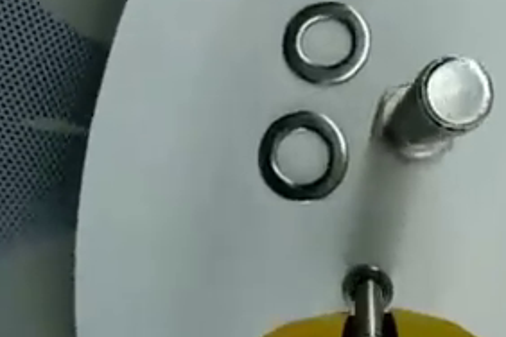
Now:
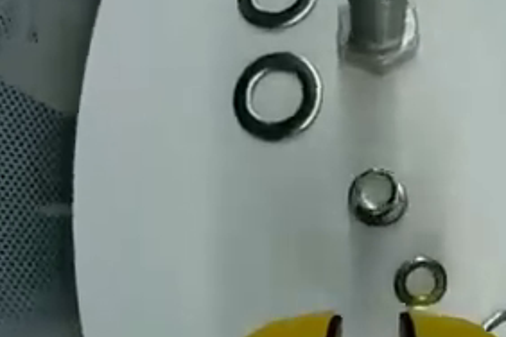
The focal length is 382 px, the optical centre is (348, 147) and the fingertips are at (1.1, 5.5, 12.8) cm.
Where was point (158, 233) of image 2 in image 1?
[162, 247]
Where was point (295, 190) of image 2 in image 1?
[298, 250]
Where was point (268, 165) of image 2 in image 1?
[279, 221]
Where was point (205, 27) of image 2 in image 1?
[244, 56]
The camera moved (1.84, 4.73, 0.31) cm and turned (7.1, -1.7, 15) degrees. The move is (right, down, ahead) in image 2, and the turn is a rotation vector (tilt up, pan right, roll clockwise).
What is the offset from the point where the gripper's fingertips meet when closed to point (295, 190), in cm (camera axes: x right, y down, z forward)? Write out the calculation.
Match in image 1: (298, 250)
Lens distortion: small
Without the rotation = (298, 250) rotated by (-7.1, 1.7, -15) degrees = (343, 310)
Disparity in y = 310 − 190 = 120 px
Pixels from centre = 310 − 147 = 163 px
Depth = (focal length × move down − pixels from centre × move ahead) ÷ disparity = (382 × 4.73 − 163 × 0.31) ÷ 120 = (1806.86 − 50.53) ÷ 120 = 1756.33 ÷ 120 = 14.6 cm
Right of the camera = (x − centre x) × depth ÷ focal length = (295 − 348) × 14.6 ÷ 382 = -2.0 cm
Down from the camera = (y − centre y) × depth ÷ focal length = (190 − 147) × 14.6 ÷ 382 = 1.6 cm
Offset = (right, down, depth) − fingertips = (-2.0, 1.6, 14.6) − (1.1, 5.5, 12.8) = (-3.1, -3.9, 1.8) cm
Between the fingers? no
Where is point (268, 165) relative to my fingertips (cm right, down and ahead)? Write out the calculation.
Match in image 1: (279, 221)
Lens distortion: small
Without the rotation = (279, 221) rotated by (-7.1, 1.7, -15) degrees = (317, 285)
Disparity in y = 285 − 165 = 120 px
Pixels from centre = 285 − 147 = 138 px
Depth = (focal length × move down − pixels from centre × move ahead) ÷ disparity = (382 × 4.73 − 138 × 0.31) ÷ 120 = (1806.86 − 42.78) ÷ 120 = 1764.08 ÷ 120 = 14.7 cm
Right of the camera = (x − centre x) × depth ÷ focal length = (268 − 348) × 14.7 ÷ 382 = -3.1 cm
Down from the camera = (y − centre y) × depth ÷ focal length = (165 − 147) × 14.7 ÷ 382 = 0.7 cm
Offset = (right, down, depth) − fingertips = (-3.1, 0.7, 14.7) − (1.1, 5.5, 12.8) = (-4.2, -4.8, 1.9) cm
Between the fingers? no
